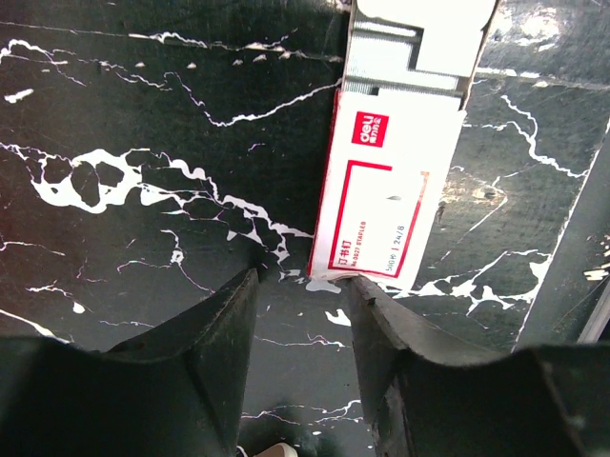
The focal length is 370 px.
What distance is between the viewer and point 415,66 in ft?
0.358

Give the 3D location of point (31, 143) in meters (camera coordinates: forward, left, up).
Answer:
(0.134, 0.100, 0.032)

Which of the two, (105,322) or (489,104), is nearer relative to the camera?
(489,104)

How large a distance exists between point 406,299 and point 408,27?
0.101 meters

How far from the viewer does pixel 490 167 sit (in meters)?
0.129

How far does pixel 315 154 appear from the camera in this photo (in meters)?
0.131

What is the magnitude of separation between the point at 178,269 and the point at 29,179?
0.215 feet

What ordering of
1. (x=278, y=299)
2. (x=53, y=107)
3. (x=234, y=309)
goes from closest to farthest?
(x=234, y=309) → (x=53, y=107) → (x=278, y=299)

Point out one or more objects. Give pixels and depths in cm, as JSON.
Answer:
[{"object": "black marbled bench", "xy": [143, 114], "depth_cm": 12.8}, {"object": "flat white-and-red carton", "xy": [391, 190], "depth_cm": 12.3}]

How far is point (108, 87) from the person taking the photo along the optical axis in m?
0.124

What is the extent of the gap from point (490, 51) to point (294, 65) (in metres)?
0.061

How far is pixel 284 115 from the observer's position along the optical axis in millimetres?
125

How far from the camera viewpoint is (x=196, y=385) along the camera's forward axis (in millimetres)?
72

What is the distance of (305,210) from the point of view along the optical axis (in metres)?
0.140

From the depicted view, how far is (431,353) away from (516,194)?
89 mm

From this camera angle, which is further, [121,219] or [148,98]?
[121,219]

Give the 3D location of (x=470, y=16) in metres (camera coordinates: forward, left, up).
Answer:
(0.102, -0.045, 0.060)

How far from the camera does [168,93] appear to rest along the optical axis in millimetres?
124
